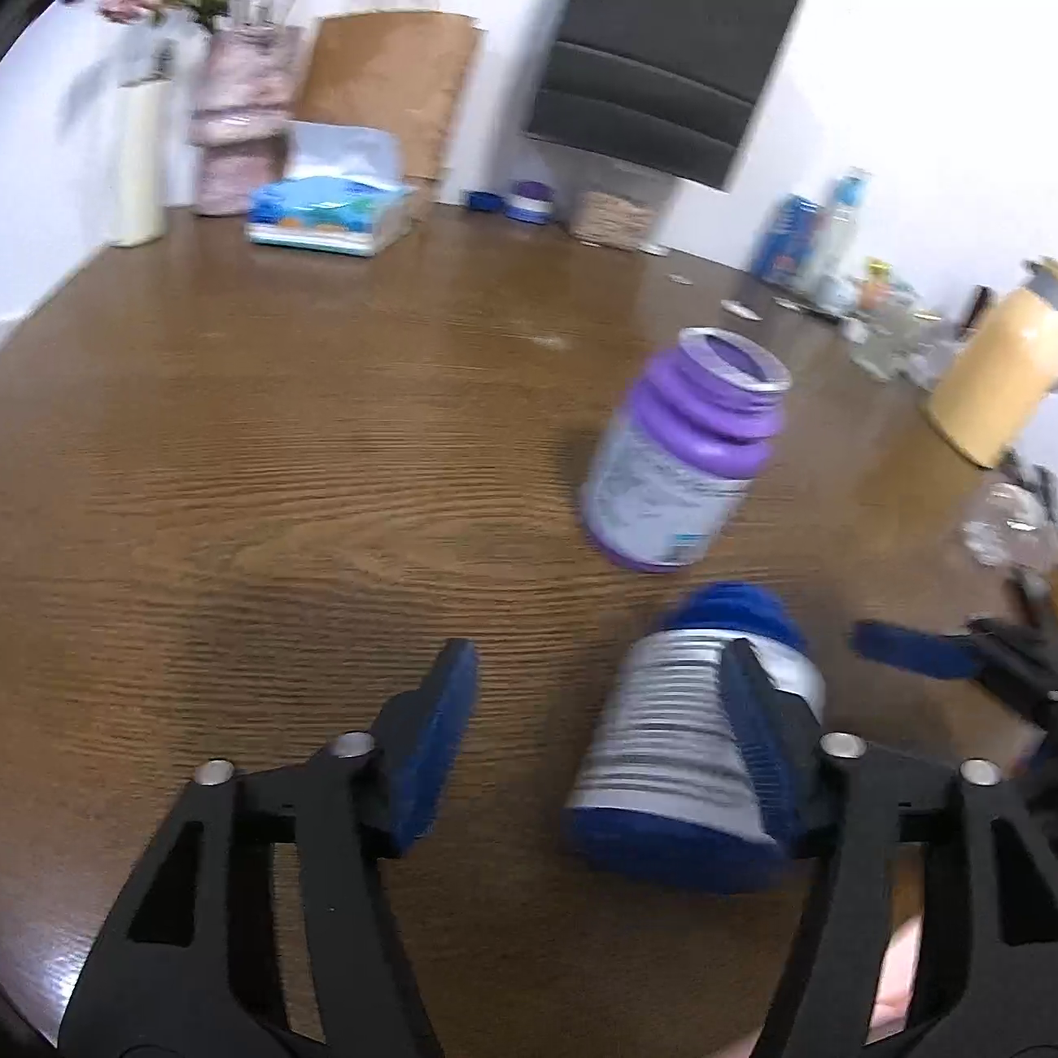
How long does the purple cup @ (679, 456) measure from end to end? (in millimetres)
approximately 114 millimetres
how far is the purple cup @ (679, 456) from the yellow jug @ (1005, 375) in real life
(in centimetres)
approximately 57.8 centimetres
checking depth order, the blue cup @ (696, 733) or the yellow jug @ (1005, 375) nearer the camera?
the blue cup
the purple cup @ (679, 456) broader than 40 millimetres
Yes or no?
yes
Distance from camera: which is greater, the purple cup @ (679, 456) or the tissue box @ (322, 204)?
the tissue box
